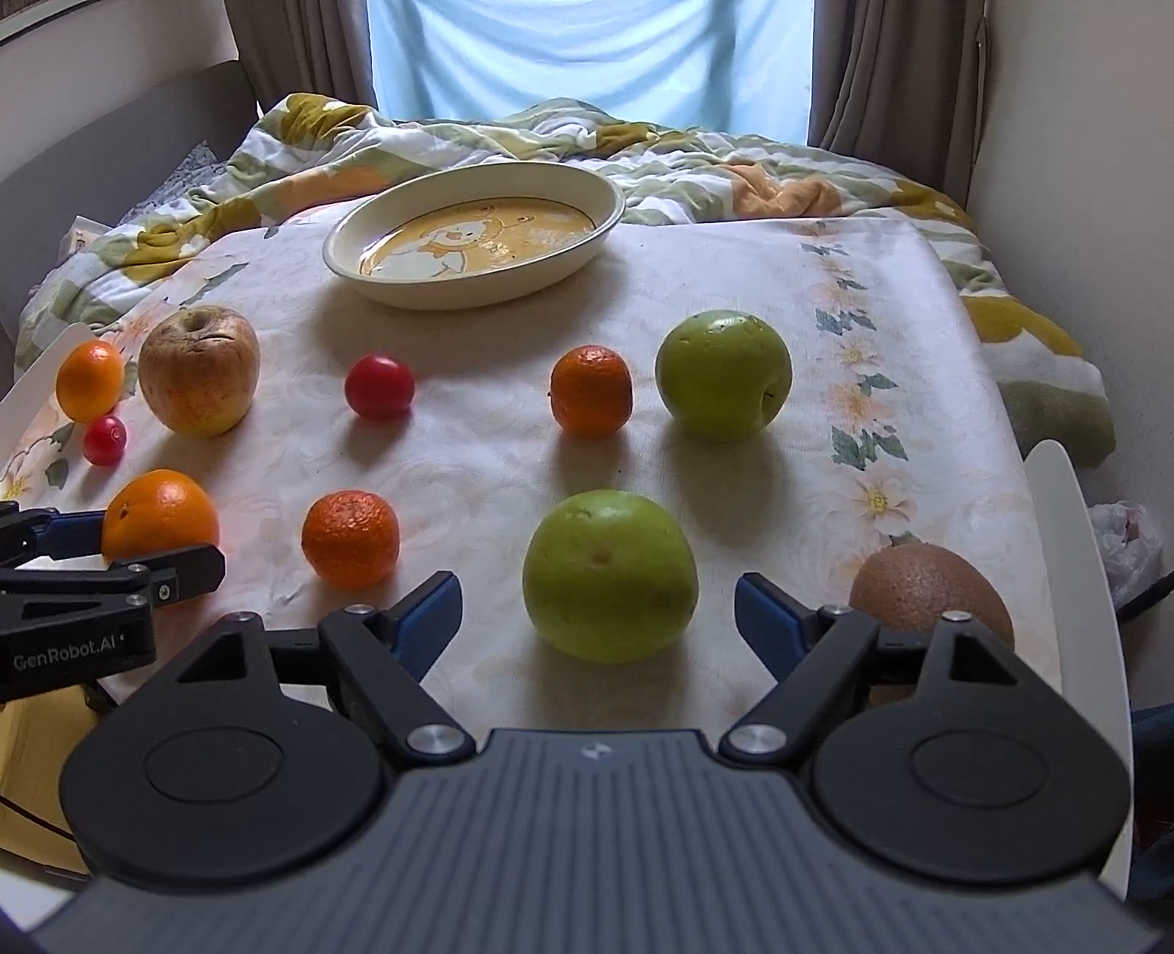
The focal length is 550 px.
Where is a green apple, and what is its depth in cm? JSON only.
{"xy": [609, 574], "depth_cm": 13.4}
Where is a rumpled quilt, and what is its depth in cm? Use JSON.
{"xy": [513, 140], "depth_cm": 97.3}
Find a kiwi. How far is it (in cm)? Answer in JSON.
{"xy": [928, 591], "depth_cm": 13.4}
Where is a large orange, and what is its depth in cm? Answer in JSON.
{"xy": [160, 514], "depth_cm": 15.3}
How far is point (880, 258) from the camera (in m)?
0.326
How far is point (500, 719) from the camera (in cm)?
14.7
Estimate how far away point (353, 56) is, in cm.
114.6
